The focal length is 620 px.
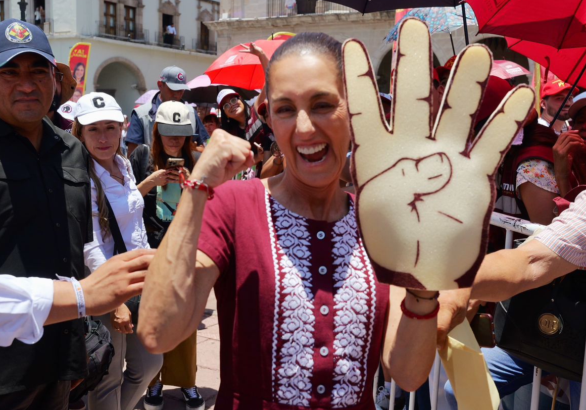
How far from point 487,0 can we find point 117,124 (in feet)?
7.36

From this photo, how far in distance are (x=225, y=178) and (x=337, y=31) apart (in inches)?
794

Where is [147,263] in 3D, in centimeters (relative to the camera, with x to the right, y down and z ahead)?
(-40, 16, 169)

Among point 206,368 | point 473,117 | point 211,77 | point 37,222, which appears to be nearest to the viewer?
point 473,117

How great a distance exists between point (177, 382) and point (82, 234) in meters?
1.60

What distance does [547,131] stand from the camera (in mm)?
2975

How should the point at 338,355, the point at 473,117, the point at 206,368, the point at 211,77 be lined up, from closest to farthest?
the point at 473,117 < the point at 338,355 < the point at 206,368 < the point at 211,77

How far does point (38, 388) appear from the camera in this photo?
2306 millimetres

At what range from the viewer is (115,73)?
110ft

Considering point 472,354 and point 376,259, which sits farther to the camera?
point 472,354

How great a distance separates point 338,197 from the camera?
167cm

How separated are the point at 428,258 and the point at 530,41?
11.4ft

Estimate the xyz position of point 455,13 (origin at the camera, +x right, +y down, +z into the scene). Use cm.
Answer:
(144, -170, 548)

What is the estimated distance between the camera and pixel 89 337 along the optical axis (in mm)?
2739

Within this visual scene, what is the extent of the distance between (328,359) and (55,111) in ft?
11.1

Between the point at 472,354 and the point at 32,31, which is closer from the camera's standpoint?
the point at 472,354

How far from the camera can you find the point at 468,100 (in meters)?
1.22

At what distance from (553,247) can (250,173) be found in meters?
2.96

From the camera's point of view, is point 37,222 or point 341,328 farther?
point 37,222

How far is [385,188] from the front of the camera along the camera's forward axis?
4.20ft

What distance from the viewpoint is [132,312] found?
3.43m

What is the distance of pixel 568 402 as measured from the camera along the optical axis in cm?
269

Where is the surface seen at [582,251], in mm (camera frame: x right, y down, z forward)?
(942, 152, 2028)
